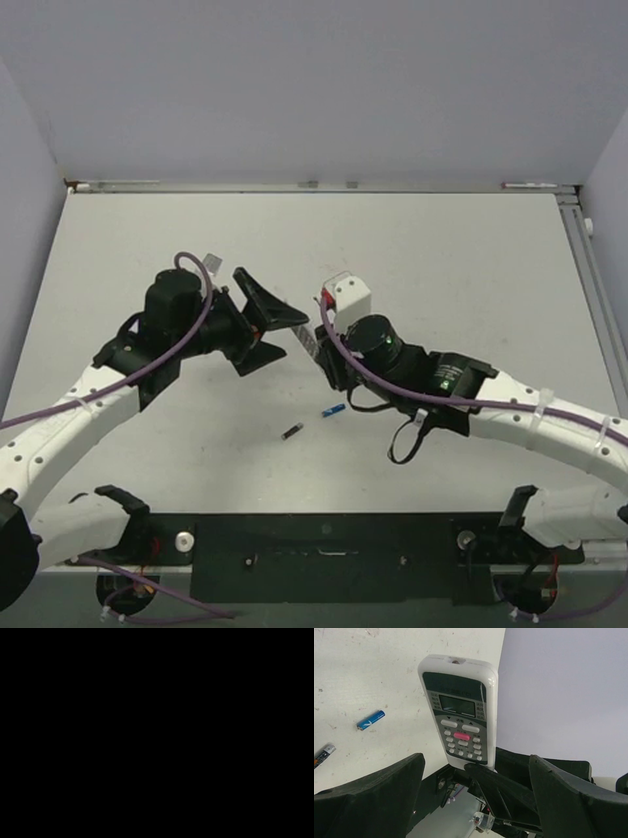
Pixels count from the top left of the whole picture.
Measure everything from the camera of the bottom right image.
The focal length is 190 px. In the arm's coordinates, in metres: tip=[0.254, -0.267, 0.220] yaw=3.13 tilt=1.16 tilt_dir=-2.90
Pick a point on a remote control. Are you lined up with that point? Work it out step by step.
Remote control: at (461, 712)
Where the gripper would land if lowered vertically: (316, 704)
Gap right in the image: about 0.007 m
Gap up in the image: about 0.033 m (as if seen from straight overhead; perspective puts the point's pixel below the landing spot)
Image right, in the arm's axes = (cos(yaw), sin(yaw)) = (cos(3.13), sin(3.13)) = (-1.000, 0.012)
Image up, in the arm's axes = (-sin(yaw), cos(yaw)) = (-0.012, -1.000)
Move = gap right * image right + gap up * image up = 0.007 * (-1.000, 0.012) + 0.033 * (-0.012, -1.000) = (-0.007, -0.033) m
Goal = tip + move = (0.254, -0.267) + (-0.007, -0.033) = (0.247, -0.300) m
Distance to move = sqrt((-0.007)^2 + (-0.033)^2) = 0.034 m
Lined up (within 0.02 m)? 0.034 >= 0.02, so no
